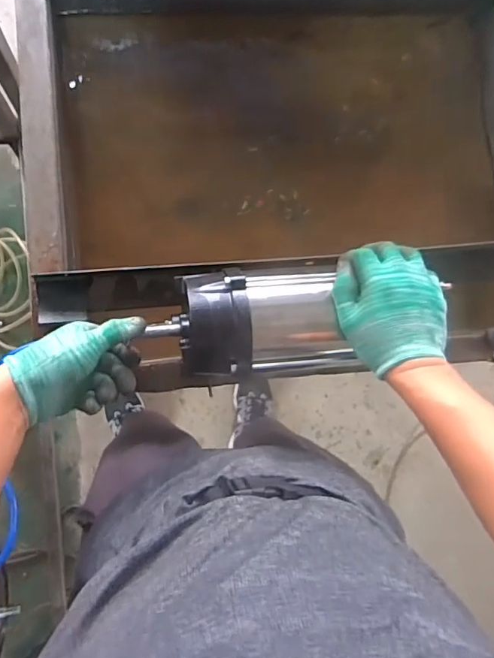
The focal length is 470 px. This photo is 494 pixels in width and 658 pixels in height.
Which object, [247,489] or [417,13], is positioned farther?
[417,13]

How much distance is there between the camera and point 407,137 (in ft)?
2.793

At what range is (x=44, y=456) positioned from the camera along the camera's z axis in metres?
1.132

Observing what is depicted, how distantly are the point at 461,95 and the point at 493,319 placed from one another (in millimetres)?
383

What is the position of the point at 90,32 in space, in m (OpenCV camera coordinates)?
(-0.243, -0.459, 0.670)

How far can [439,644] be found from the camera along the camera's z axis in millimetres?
295

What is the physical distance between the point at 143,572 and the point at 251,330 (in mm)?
241

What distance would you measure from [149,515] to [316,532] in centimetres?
17.4

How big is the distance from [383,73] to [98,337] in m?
0.711

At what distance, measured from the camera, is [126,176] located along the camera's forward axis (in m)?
0.774

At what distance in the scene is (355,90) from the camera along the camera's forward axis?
836mm

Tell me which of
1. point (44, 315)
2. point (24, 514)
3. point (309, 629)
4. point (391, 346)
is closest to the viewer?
point (309, 629)

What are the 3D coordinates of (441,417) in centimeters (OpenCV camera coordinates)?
(16.9, 7.5, 45.4)

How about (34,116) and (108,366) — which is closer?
(108,366)

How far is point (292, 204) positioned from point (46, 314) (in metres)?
0.472

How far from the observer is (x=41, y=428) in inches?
44.85

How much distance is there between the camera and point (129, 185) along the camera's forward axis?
30.71 inches

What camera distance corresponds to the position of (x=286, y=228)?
2.763 feet

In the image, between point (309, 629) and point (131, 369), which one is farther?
point (131, 369)

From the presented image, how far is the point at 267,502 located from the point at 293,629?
0.133 m

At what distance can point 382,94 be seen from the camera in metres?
0.842

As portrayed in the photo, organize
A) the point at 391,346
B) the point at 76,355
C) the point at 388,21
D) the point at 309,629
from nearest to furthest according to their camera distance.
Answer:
the point at 309,629 < the point at 76,355 < the point at 391,346 < the point at 388,21

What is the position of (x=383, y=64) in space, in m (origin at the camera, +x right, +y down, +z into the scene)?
(0.232, -0.468, 0.823)
